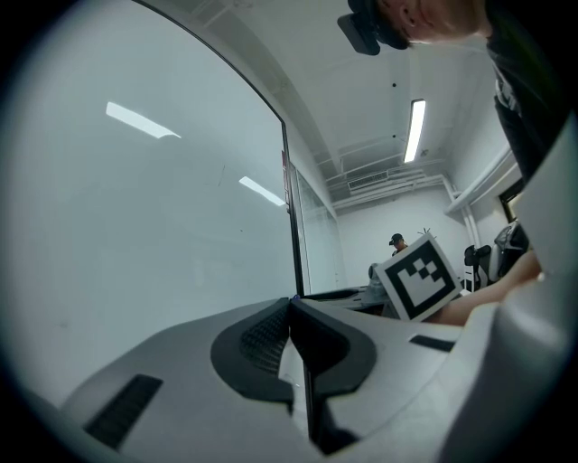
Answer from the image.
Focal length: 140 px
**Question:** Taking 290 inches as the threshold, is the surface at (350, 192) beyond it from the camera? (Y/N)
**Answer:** N

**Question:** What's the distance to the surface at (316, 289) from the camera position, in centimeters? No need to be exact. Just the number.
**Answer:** 128

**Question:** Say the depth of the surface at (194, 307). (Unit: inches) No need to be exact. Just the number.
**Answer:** 4

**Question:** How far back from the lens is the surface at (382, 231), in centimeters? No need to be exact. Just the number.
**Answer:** 284

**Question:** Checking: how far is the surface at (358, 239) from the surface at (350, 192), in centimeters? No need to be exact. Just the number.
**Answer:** 113

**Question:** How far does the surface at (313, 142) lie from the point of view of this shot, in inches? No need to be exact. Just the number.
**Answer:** 89

